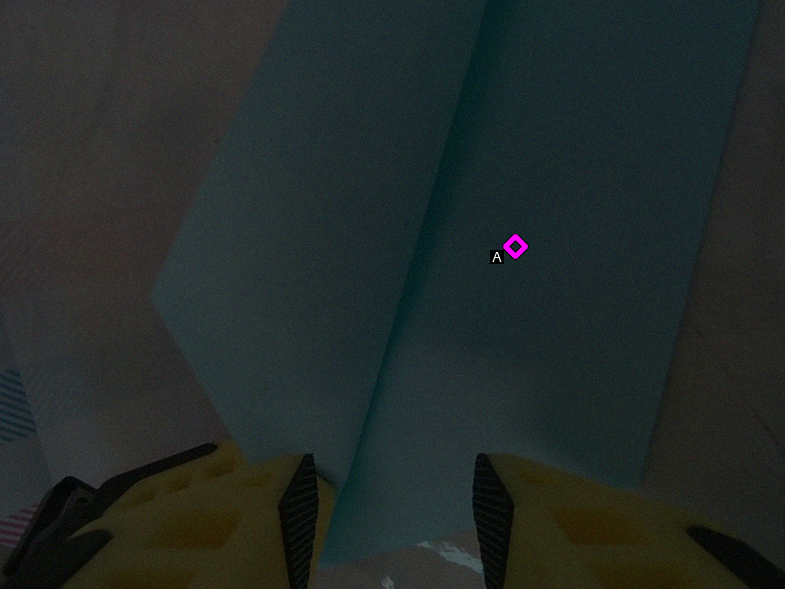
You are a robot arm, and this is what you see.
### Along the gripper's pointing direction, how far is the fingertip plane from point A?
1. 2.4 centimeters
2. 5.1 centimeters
1

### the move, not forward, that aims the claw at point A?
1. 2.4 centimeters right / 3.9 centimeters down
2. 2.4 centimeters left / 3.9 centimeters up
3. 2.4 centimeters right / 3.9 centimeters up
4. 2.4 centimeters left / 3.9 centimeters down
3

